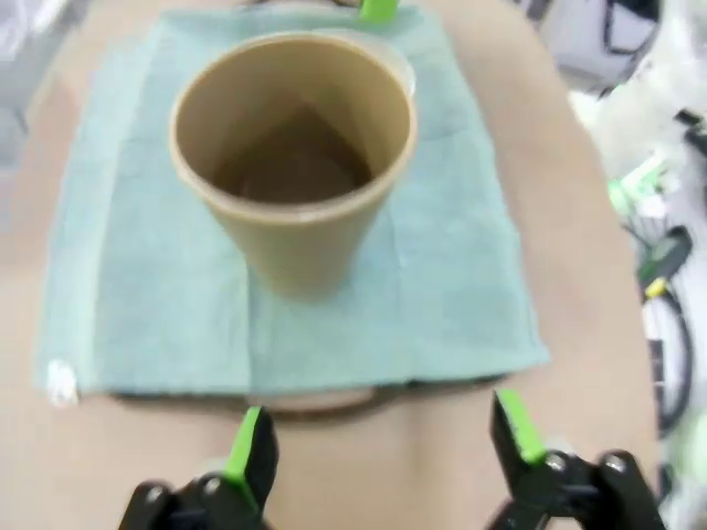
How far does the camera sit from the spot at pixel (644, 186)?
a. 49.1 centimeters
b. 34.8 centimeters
a.
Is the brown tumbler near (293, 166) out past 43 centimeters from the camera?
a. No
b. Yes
a.
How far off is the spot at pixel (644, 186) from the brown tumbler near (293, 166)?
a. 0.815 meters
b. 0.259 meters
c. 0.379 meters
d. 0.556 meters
d.
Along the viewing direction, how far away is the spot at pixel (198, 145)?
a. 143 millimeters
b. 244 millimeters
a.
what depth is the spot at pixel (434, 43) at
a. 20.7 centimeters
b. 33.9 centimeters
b.
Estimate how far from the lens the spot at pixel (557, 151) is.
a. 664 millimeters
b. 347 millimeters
b.
